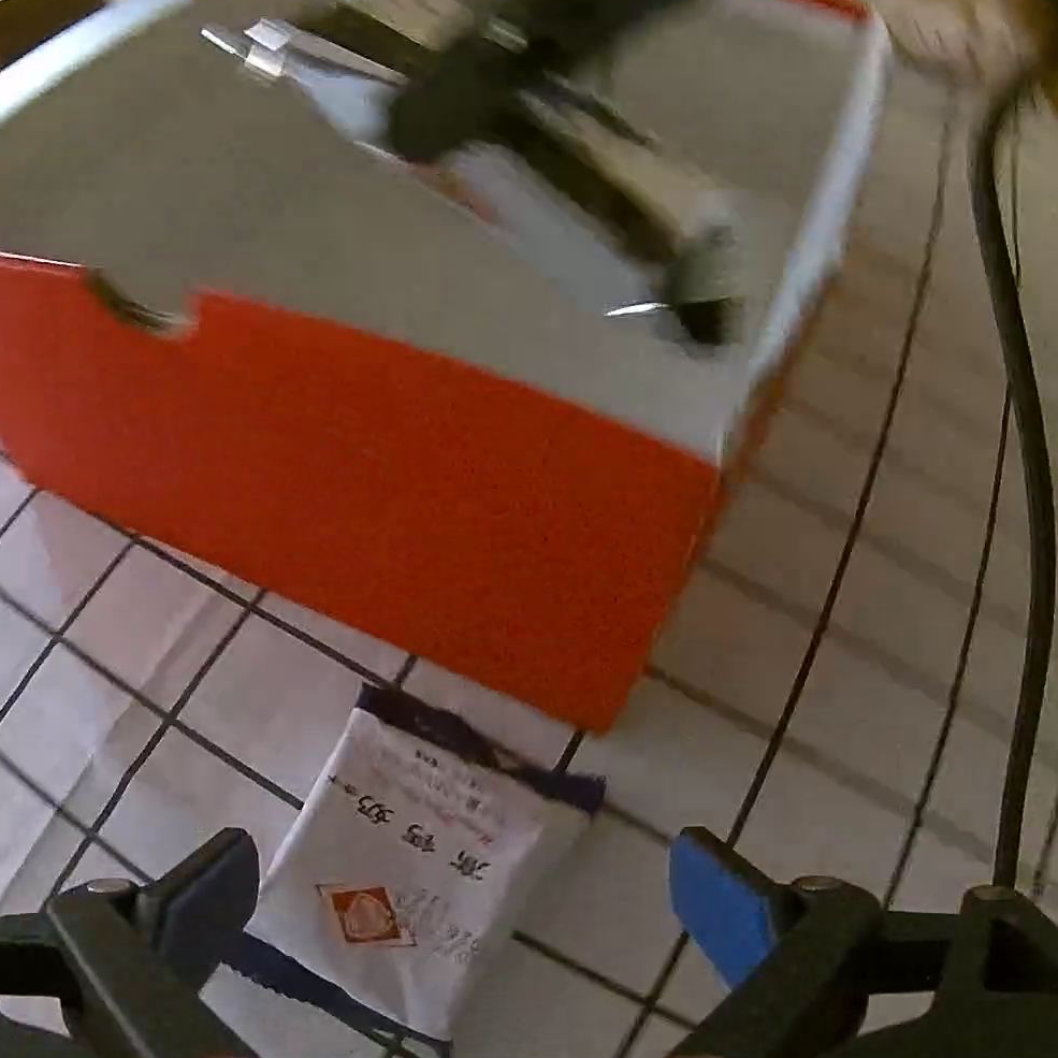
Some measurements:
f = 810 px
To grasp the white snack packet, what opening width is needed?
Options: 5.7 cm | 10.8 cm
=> 5.7 cm
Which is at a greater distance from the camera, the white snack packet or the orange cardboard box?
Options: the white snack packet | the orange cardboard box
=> the white snack packet
